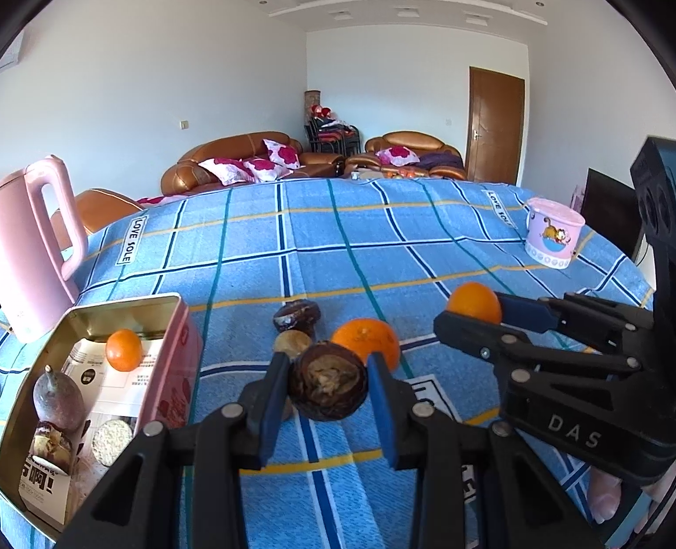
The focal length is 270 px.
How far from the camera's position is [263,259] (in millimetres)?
303

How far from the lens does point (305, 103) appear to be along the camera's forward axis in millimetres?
3830

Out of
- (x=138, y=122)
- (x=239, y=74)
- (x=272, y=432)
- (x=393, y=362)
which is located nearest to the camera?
(x=272, y=432)

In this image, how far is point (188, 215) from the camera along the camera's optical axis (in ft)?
1.144

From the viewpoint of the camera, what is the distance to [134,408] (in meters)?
0.136

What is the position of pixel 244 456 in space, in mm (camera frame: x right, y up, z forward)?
(-26, -51, 60)

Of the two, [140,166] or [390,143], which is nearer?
[140,166]

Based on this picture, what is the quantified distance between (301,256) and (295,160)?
2.950 m

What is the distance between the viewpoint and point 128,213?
0.820 m

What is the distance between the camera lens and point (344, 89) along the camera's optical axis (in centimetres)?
359.4

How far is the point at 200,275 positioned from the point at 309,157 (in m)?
3.323

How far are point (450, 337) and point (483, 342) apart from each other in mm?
24

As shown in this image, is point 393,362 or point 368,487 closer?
point 368,487

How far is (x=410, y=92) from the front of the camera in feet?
10.827

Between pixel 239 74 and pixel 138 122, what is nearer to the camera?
pixel 138 122

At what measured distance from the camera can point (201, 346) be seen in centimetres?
19.3

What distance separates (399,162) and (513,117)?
7.177 ft

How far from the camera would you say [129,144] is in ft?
5.206

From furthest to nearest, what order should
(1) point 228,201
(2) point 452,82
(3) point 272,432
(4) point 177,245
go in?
(2) point 452,82 → (1) point 228,201 → (4) point 177,245 → (3) point 272,432

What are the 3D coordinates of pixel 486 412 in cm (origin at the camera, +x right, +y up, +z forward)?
(10.2, -9.1, 14.4)

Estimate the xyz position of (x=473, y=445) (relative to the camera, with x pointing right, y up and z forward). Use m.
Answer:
(0.041, -0.050, 0.061)

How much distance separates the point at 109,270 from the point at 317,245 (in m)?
0.306
